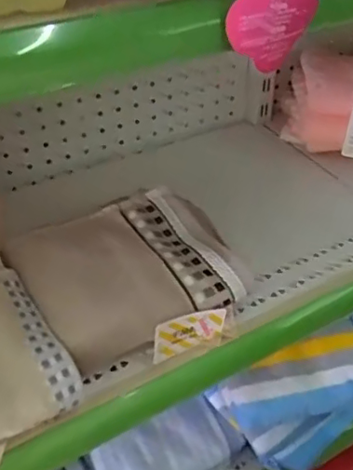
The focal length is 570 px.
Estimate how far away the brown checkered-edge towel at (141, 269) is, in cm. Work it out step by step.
Opposite edges: (41, 313), (216, 229)
Real span ≈ 18.0 cm
Span in the image = √((216 - 41)² + (313 - 229)²) = 194 px
Distance = focal length × real span / span in the image = 570 × 18.0 / 194 = 52.9 cm
